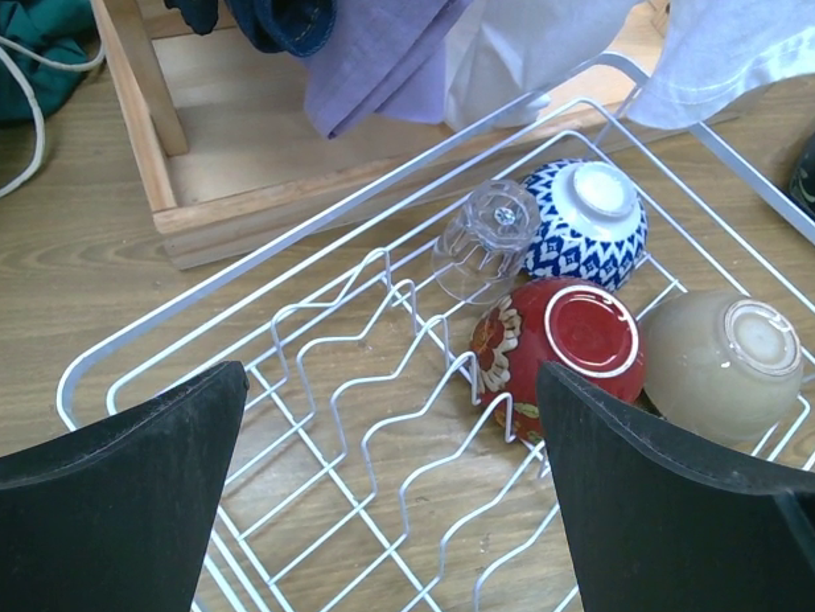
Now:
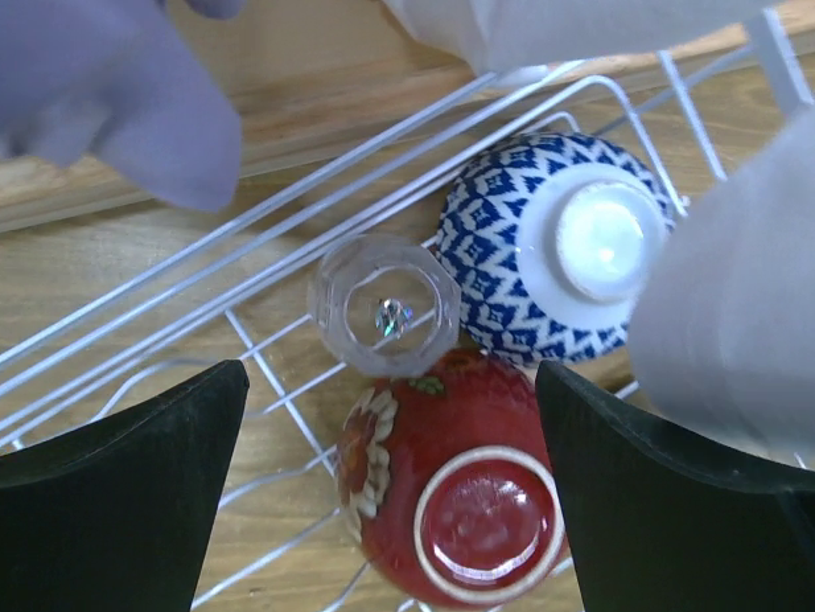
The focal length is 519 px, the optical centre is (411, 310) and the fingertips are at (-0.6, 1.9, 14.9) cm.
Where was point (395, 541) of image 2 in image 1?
[536, 350]
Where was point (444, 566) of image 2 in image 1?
[571, 357]
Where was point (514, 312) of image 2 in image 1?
[563, 238]
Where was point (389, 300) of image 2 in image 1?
[499, 208]
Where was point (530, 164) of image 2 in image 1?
[547, 168]
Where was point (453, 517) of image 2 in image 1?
[568, 329]
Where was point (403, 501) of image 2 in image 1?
[534, 323]
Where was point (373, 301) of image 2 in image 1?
[491, 207]
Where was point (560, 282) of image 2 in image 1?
[585, 211]
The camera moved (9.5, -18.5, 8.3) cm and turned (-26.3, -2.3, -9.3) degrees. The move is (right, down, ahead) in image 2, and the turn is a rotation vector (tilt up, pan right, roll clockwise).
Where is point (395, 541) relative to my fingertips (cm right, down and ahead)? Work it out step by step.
Match in image 1: (536, 350)
Lens distortion: small
Without the rotation = (536, 350) rotated by (26.3, 2.3, 9.3) degrees = (579, 126)
Parallax in y = 126 - 541 = -415 px
Pixels from centre = 126 - 310 = -184 px
Depth = (focal length × move down - pixels from centre × move ahead) / parallax = (519 × (-18.5) - (-184) × 8.3) / (-415) = (-9601.5 - (-1527.2)) / (-415) = -8074.3 / (-415) = 19.5 cm
Right of the camera = (x - centre x) × depth / focal length = (395 - 411) × 19.5 / 519 = -0.6 cm
Down from the camera = (y - centre y) × depth / focal length = (541 - 310) × 19.5 / 519 = 8.7 cm
Offset = (right, down, depth) - fingertips = (-0.6, 8.7, 19.5) - (-0.6, 1.9, 14.9) = (0.0, 6.8, 4.6) cm
Would the fingertips close on that exact spot? no
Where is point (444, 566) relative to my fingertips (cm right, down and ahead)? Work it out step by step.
Match in image 1: (571, 357)
Lens distortion: small
Without the rotation = (571, 357) rotated by (26.3, 2.3, 9.3) degrees = (614, 140)
Parallax in y = 140 - 566 = -426 px
Pixels from centre = 140 - 310 = -170 px
Depth = (focal length × move down - pixels from centre × move ahead) / parallax = (519 × (-18.5) - (-170) × 8.3) / (-426) = (-9601.5 - (-1411)) / (-426) = -8190.5 / (-426) = 19.2 cm
Right of the camera = (x - centre x) × depth / focal length = (444 - 411) × 19.2 / 519 = 1.2 cm
Down from the camera = (y - centre y) × depth / focal length = (566 - 310) × 19.2 / 519 = 9.5 cm
Offset = (right, down, depth) - fingertips = (1.2, 9.5, 19.2) - (-0.6, 1.9, 14.9) = (1.8, 7.6, 4.3) cm
Would the fingertips close on that exact spot? no
